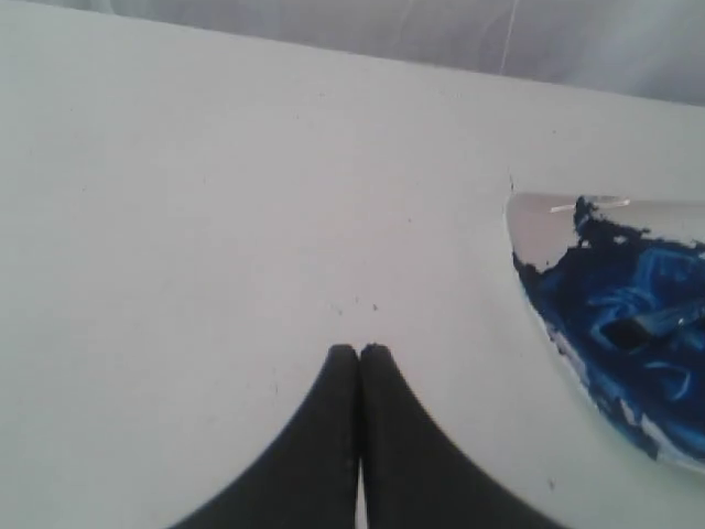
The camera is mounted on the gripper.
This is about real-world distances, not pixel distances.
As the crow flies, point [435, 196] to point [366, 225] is 0.076 meters.
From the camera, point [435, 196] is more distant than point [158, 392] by 0.171 meters.
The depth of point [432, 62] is 0.773 meters.
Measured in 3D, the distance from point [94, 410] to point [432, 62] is 0.654 meters.
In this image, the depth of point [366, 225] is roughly 0.405 meters.
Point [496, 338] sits 0.330 meters from the camera.
